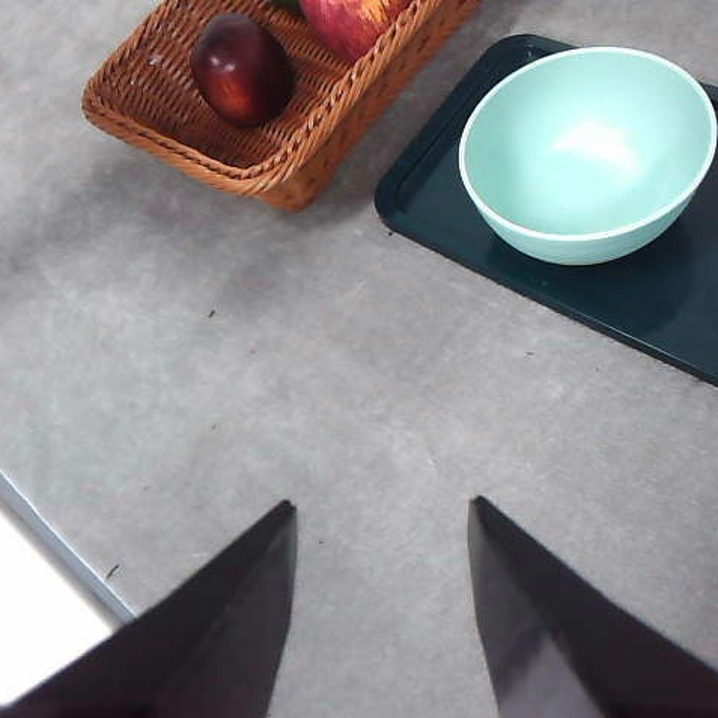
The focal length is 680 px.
If the dark maroon plum were knocked straight sideways toward the farther of the photo's left and right edges, which edge would it head for, left or right?

right

To drag the wicker basket near (179,127) away from the centre of the photo, which way should it be pulled, right or left?

left

